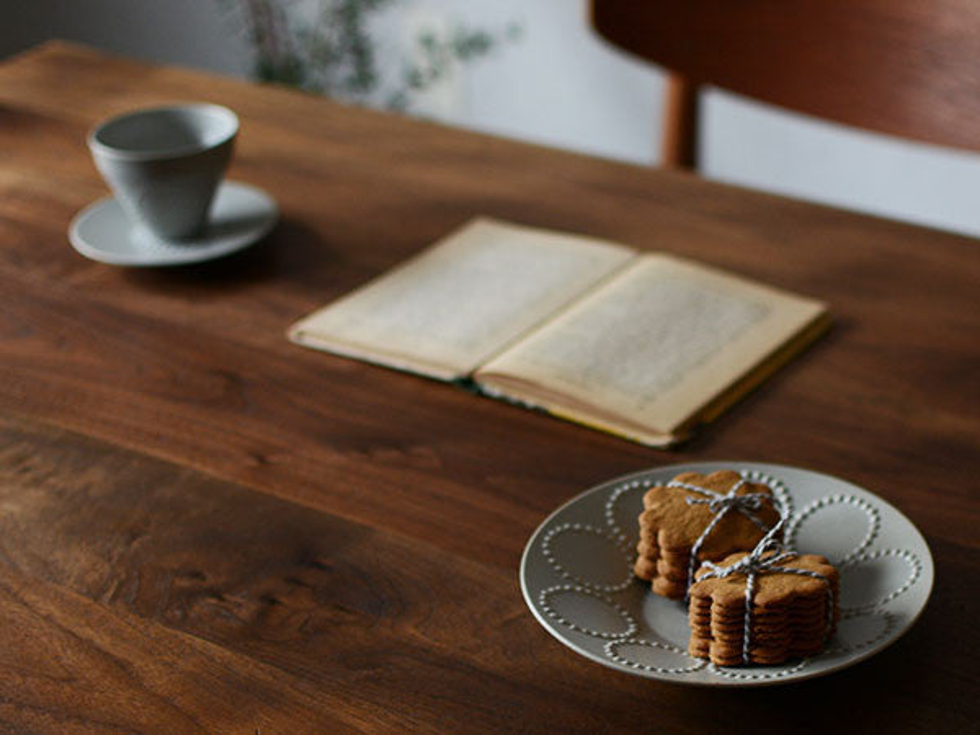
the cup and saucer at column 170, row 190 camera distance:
1.32 metres
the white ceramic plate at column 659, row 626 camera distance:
1.00 metres
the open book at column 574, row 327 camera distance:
1.23 metres
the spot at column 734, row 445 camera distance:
1.13 metres
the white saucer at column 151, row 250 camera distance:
1.34 metres
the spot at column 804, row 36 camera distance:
1.62 metres
